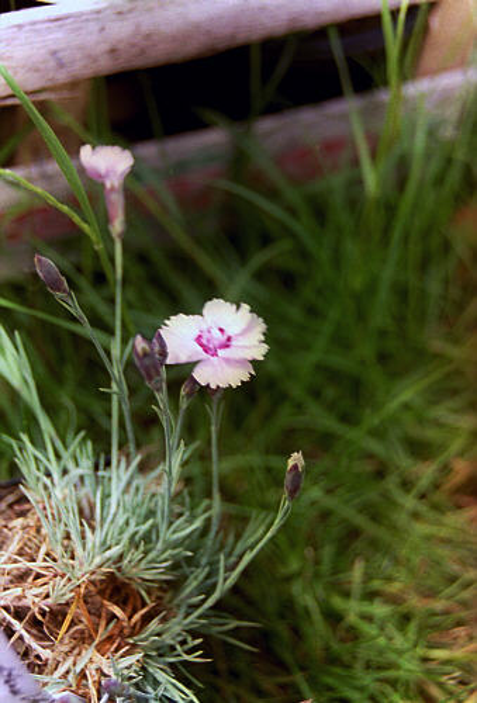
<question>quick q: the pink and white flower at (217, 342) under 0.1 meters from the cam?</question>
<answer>No.</answer>
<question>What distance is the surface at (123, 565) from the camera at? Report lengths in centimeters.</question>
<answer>35.9 centimeters.</answer>
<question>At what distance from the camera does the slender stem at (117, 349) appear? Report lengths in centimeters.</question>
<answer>35.2 centimeters.</answer>
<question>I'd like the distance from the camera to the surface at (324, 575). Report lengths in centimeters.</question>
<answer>44.0 centimeters.</answer>
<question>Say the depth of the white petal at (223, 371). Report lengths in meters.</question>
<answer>0.320 meters.</answer>
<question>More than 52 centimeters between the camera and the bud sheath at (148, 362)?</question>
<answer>No.</answer>
